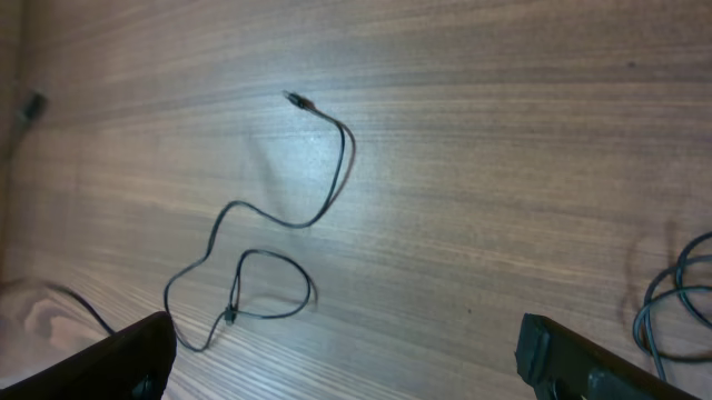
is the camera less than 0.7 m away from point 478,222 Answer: yes
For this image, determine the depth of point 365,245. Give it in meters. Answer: ~0.348 m
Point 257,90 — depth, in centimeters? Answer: ~41.7 cm
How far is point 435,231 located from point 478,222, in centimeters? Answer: ~3.8 cm
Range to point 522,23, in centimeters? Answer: ~28.9 cm
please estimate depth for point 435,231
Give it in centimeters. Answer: ~31.7 cm
